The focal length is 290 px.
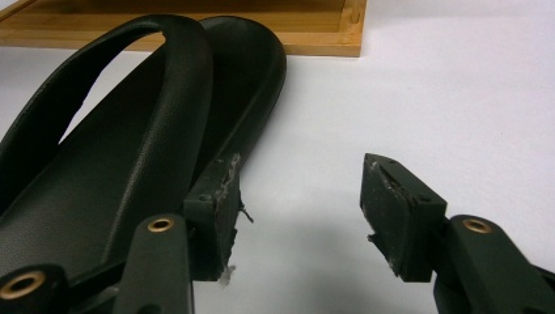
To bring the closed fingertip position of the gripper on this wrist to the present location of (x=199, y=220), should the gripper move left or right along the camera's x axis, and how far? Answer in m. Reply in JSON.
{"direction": "left", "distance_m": 0.028}

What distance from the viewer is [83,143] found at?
18.4 centimetres

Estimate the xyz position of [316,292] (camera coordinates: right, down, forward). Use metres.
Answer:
(0.017, 0.058, 0.122)

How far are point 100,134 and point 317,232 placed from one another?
0.155m

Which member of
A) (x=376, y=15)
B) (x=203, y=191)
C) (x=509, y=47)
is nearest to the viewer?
(x=203, y=191)

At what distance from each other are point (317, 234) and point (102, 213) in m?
0.115

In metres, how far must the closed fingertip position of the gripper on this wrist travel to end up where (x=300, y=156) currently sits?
0.057

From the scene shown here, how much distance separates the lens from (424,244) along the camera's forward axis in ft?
0.227

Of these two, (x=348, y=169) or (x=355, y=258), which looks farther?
(x=348, y=169)

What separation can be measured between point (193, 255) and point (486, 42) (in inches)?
10.00

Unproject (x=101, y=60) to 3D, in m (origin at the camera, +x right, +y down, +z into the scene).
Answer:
(-0.103, -0.056, 0.166)

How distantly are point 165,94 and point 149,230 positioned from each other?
8.1 cm

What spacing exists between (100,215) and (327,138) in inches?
5.32

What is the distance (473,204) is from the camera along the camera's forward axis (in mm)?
137

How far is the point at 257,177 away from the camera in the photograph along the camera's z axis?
0.163 metres

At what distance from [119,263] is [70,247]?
0.352 feet

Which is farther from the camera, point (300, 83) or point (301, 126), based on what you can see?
point (300, 83)

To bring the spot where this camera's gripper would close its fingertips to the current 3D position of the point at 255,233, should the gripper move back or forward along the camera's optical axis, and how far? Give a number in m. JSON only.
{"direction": "forward", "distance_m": 0.030}

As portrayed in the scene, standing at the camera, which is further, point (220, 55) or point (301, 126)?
point (220, 55)

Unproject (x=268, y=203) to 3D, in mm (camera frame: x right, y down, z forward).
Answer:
(-4, 25, 152)

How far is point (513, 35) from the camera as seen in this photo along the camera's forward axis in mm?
214

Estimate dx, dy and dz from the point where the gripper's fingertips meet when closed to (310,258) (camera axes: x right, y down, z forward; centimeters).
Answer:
(0.7, 4.0, 1.9)

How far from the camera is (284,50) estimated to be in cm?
23.5

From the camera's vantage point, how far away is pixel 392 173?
83 mm

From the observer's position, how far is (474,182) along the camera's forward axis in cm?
14.4

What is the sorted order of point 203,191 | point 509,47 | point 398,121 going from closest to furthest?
point 203,191, point 398,121, point 509,47

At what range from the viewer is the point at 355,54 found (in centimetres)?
22.0
